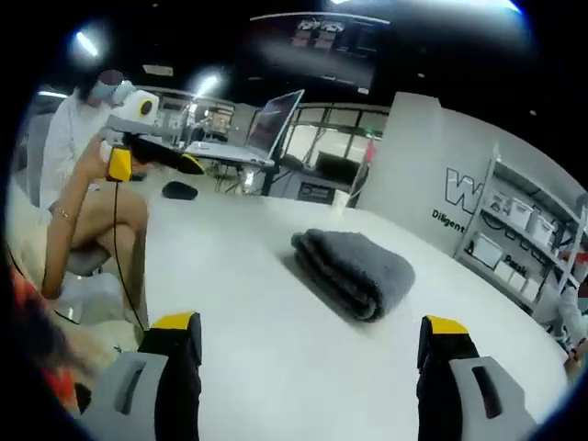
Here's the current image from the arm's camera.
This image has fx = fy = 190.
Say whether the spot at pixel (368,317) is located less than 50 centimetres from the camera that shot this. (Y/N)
Y.
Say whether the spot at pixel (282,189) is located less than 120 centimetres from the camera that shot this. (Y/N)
N.
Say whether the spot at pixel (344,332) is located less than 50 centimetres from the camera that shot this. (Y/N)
Y.
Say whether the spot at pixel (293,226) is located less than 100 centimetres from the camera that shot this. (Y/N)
Y.
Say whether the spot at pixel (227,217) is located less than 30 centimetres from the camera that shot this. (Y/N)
N.
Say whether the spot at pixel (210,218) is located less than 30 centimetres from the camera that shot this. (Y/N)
N.
